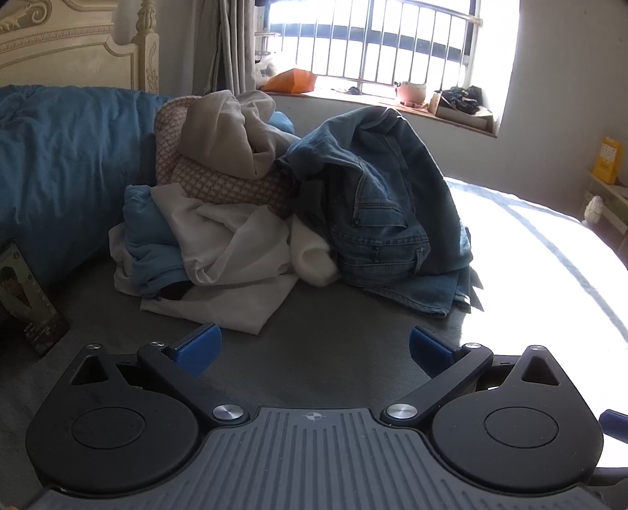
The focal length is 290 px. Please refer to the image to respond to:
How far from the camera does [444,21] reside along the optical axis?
1.526m

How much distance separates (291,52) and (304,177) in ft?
6.955

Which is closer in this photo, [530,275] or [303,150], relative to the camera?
[303,150]

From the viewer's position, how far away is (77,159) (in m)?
0.349

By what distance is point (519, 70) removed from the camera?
1.066 m

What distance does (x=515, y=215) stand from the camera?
0.742 meters

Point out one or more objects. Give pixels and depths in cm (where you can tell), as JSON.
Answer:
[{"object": "pink houndstooth knit", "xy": [220, 184], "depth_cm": 43.3}, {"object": "soft white garment", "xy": [232, 251], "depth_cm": 36.9}, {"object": "blue quilt", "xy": [59, 165]}, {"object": "grey bed cover", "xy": [322, 365], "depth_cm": 32.0}]

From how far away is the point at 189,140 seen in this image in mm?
404

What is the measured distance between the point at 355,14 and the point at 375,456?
8.168 feet

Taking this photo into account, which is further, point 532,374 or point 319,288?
point 319,288

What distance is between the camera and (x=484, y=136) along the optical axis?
135.8 centimetres

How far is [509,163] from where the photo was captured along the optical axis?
4.522ft

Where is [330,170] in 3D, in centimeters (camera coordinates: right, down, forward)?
(2.3, -12.2, 39.7)

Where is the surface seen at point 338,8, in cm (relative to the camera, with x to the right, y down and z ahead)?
(18.6, -190.4, 163.0)

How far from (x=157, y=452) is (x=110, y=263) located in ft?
1.583

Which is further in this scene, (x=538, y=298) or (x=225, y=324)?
(x=538, y=298)

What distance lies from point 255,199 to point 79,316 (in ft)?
1.097

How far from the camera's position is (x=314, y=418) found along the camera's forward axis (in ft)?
0.204
